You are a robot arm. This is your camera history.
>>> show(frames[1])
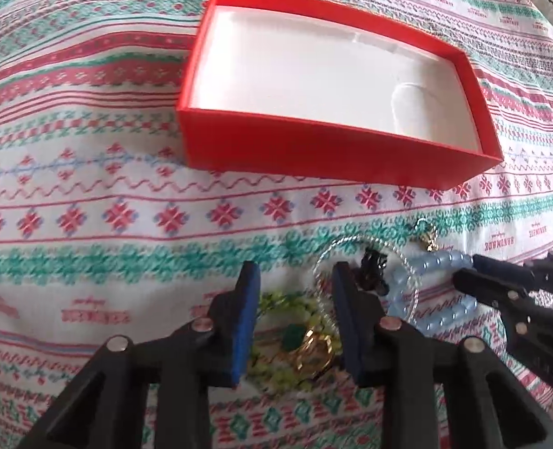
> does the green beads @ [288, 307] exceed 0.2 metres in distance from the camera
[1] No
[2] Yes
1
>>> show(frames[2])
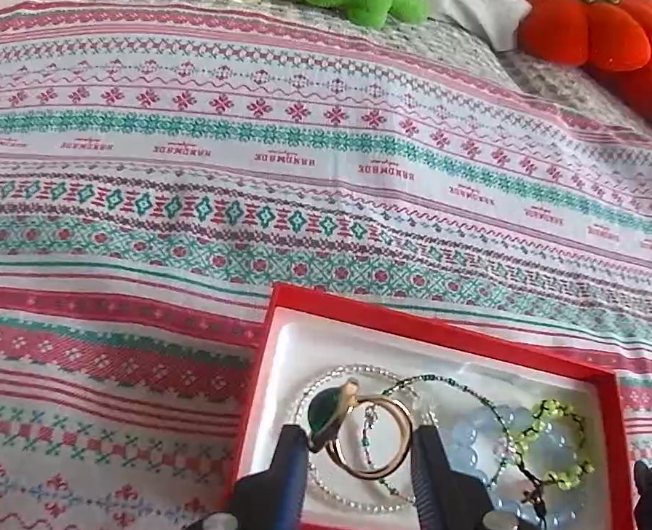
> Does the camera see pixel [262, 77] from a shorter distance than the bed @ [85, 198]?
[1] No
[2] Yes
1
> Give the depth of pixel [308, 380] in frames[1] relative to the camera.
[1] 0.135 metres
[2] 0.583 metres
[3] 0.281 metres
1
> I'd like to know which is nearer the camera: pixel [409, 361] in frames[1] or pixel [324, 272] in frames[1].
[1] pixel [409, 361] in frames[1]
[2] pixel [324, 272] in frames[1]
1
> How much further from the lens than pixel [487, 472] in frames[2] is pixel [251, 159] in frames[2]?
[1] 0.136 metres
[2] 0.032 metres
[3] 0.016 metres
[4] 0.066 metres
1
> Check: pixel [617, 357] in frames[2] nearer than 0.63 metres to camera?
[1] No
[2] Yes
2
